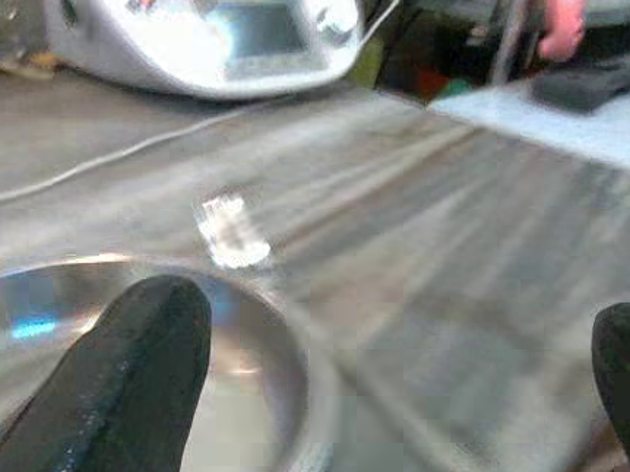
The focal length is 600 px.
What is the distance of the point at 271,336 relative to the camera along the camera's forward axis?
230 millimetres

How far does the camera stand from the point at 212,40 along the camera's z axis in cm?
53.7

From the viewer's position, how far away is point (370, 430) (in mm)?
222

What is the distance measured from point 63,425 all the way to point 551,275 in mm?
317

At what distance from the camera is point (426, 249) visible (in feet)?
1.15

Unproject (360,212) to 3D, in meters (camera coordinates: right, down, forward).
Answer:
(0.030, -0.015, 0.387)

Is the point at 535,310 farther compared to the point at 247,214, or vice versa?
the point at 247,214

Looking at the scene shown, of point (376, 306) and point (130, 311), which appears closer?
point (130, 311)

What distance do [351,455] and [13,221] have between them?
243 millimetres

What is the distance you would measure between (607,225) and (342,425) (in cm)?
27.5

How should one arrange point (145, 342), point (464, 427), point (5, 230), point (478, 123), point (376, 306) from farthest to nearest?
point (478, 123) → point (5, 230) → point (376, 306) → point (464, 427) → point (145, 342)

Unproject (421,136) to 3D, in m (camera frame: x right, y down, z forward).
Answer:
(0.096, -0.089, 0.536)

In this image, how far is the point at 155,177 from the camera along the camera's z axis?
41.3cm

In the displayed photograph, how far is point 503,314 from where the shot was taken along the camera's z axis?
0.30m

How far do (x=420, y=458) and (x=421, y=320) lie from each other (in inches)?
3.39

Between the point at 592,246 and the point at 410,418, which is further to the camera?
the point at 592,246

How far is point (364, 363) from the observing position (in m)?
0.26

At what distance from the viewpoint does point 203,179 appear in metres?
0.42

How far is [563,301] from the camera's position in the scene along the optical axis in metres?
0.31

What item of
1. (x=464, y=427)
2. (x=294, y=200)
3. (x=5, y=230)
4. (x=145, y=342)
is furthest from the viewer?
(x=294, y=200)

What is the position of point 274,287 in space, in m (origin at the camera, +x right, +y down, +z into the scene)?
(-0.020, 0.026, 0.303)

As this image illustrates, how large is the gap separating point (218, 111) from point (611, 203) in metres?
0.34

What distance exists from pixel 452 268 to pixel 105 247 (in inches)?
7.48
